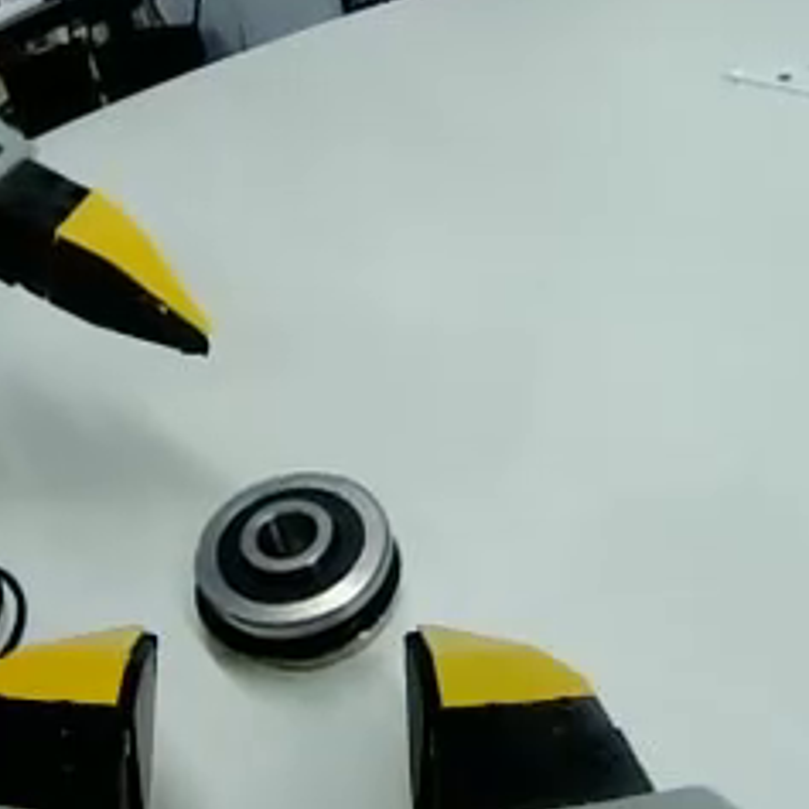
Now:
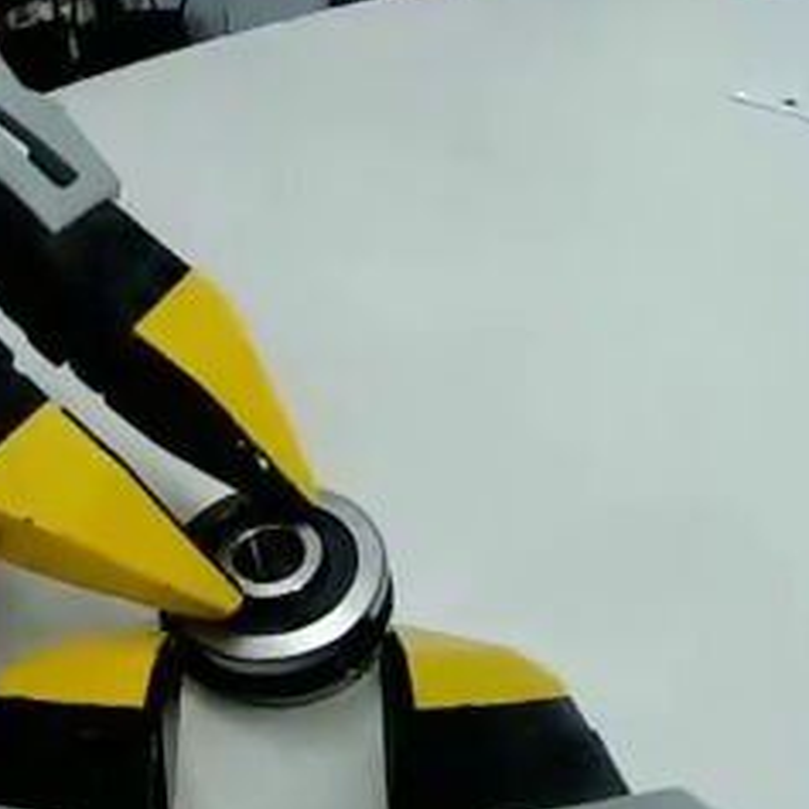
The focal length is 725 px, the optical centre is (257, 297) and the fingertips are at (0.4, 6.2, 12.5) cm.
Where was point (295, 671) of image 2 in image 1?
[308, 635]
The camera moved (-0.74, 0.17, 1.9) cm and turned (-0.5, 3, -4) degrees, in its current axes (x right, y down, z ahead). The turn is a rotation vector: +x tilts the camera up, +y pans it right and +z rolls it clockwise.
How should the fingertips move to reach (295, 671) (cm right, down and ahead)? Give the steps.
Same point in image 1: (308, 635)
Lens distortion: noticeable, but triangulation still works here
Corrected for the turn = (308, 635) rotated by (0.5, -3, 4) degrees = (247, 628)
Shift in x = 247 - 295 = -48 px
Pixels from centre = 247 - 257 = -10 px
Depth = (focal length * move right - pixels from centre * move ahead) / shift = (725 * (-0.74) - (-10) * 1.9) / (-48) = (-536.5 - (-19)) / (-48) = -517.5 / (-48) = 10.8 cm
Right of the camera ≈ 0.6 cm
Down from the camera ≈ 6.2 cm
Offset = (right, down, depth) - fingertips = (0.6, 6.2, 10.8) - (0.4, 6.2, 12.5) = (0.2, 0.0, -1.7) cm
Would the fingertips close on that exact spot? yes
